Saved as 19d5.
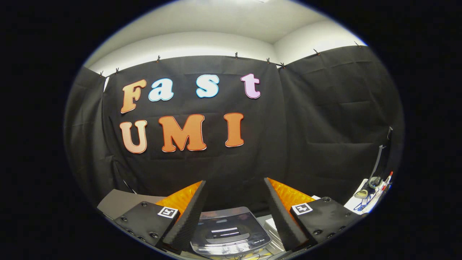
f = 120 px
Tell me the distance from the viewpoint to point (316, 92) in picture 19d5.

~869 mm

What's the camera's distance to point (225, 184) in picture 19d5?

~998 mm

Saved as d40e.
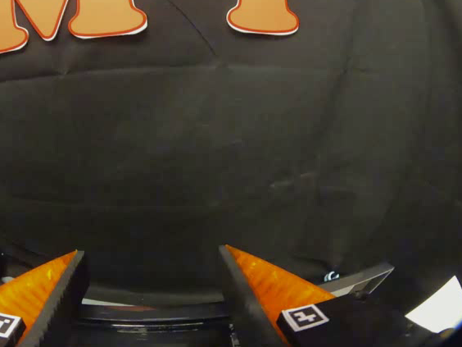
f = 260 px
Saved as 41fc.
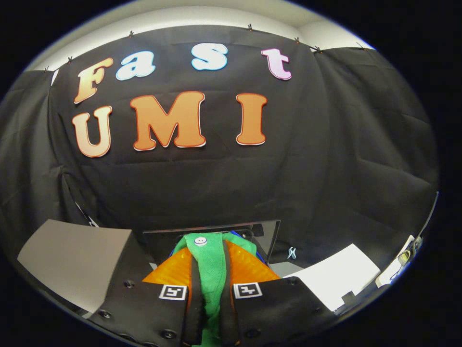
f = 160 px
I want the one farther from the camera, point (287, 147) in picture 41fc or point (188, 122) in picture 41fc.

Point (287, 147) in picture 41fc

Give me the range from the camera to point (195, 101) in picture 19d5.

~899 mm

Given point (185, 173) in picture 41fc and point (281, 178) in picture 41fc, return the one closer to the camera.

Point (185, 173) in picture 41fc

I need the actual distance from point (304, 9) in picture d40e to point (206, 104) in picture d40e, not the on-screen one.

~362 mm

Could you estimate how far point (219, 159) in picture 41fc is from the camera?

~811 mm

